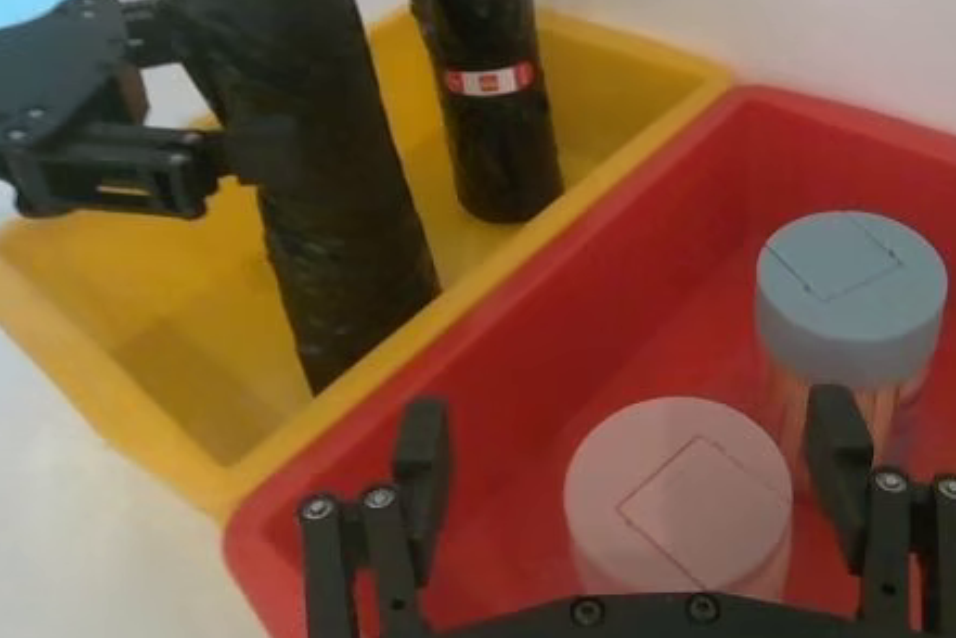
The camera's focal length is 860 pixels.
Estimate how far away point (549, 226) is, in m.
0.271
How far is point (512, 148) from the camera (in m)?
0.346
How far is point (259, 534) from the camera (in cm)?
19.9
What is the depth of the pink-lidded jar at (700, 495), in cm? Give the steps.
Physical size ≈ 4.8 cm
Endpoints: (564, 488), (791, 501)
Size in the image = sqrt((791 - 564)^2 + (501 - 488)^2) = 227 px
Depth = focal length * physical size / size in the image = 860 * 4.8 / 227 = 18.2 cm
